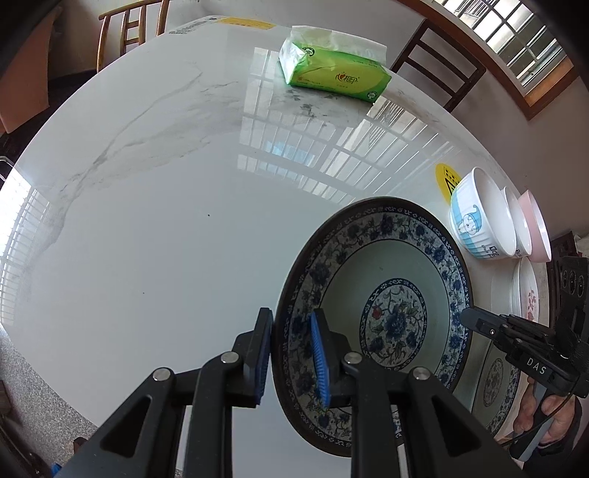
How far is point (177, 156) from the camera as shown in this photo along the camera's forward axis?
16.3cm

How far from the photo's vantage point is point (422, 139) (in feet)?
0.898

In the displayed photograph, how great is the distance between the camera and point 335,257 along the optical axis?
5.52 inches

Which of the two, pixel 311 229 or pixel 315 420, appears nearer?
pixel 315 420

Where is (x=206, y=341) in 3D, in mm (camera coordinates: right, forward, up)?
(-55, 132, -57)

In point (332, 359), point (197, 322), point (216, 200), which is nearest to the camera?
point (332, 359)

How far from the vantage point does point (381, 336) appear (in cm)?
15.3

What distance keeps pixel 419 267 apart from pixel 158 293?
0.664 ft

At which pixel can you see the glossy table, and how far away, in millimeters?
(184, 228), 149 millimeters

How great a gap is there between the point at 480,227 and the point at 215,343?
26.2cm

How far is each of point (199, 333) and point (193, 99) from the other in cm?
23.2

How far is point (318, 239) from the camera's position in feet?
0.428

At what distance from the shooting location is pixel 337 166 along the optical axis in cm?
20.2

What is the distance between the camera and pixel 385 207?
150mm

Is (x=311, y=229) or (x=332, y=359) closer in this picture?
(x=332, y=359)

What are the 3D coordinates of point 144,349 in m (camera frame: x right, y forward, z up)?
(-0.098, 0.119, -0.064)

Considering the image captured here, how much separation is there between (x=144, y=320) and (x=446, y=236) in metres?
0.247

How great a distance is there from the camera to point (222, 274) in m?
0.148
